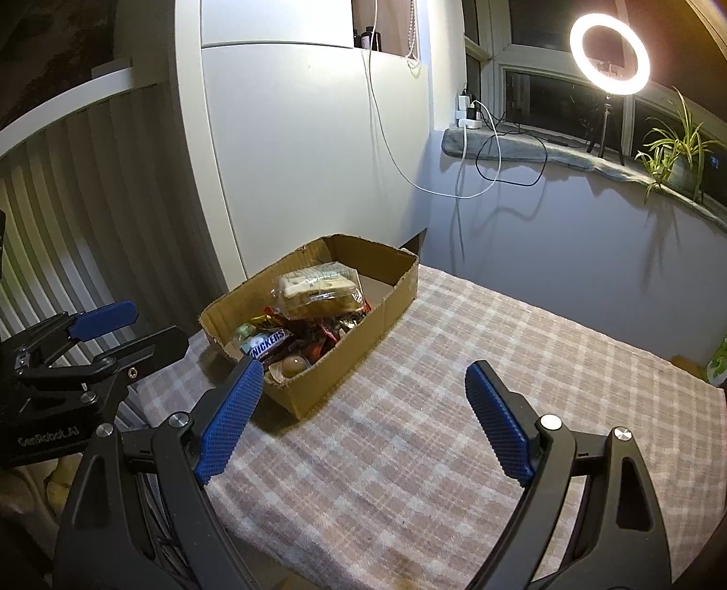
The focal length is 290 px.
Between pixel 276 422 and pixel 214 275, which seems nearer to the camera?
pixel 276 422

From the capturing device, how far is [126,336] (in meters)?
0.39

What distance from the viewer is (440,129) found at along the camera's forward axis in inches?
27.79

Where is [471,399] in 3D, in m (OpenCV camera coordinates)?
(0.043, 0.042, 0.104)

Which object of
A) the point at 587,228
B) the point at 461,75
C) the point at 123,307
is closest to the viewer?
the point at 123,307

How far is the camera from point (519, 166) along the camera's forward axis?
61.2cm

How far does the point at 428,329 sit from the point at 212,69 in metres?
0.45

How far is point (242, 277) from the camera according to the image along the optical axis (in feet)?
1.40

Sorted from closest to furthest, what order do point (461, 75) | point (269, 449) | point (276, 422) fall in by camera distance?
point (269, 449) → point (276, 422) → point (461, 75)

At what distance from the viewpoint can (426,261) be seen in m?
0.98

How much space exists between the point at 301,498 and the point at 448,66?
1.04 meters

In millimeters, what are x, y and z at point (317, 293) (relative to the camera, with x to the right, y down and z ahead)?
(-46, -1, 286)

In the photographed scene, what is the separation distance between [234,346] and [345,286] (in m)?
0.17

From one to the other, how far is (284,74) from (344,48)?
159 mm

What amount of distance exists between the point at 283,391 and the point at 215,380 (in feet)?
0.43

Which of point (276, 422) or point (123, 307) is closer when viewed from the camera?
point (123, 307)

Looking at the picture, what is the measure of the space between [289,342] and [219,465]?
263 mm

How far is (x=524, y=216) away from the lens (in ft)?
2.23

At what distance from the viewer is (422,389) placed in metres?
0.29

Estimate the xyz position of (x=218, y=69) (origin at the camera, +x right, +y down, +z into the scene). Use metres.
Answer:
(-0.194, -0.297, 0.257)

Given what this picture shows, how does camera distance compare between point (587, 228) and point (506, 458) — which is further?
point (587, 228)

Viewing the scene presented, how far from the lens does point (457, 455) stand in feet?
0.74

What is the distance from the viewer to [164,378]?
0.982 ft
